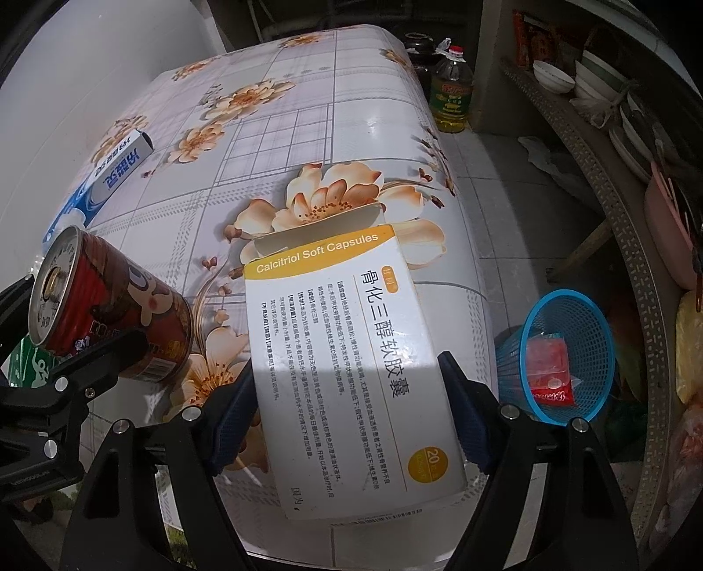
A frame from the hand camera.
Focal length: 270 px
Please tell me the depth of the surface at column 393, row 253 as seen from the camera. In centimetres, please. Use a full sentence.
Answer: The surface at column 393, row 253 has a depth from the camera of 10.8cm.
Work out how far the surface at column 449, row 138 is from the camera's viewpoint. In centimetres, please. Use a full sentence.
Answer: Looking through the camera, the surface at column 449, row 138 is about 84.2cm away.
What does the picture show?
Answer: A gripper is around a white and yellow medicine box over a table with a floral cover, with a can, a blue and white box and a blue basket nearby.
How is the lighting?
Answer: Somewhat dim, darker at the edges
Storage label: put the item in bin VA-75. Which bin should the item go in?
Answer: The item should go in bin VA-75.
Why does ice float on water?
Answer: Ice floats because it is less dense than liquid water.
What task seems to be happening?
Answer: Gripping a medicine box
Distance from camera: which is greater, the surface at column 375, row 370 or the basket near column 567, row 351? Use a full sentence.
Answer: Between the surface at column 375, row 370 and the basket near column 567, row 351, the more distant from the lens is the basket near column 567, row 351.
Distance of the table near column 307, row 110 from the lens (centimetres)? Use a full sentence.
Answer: The table near column 307, row 110 is at a depth of 21.9cm.
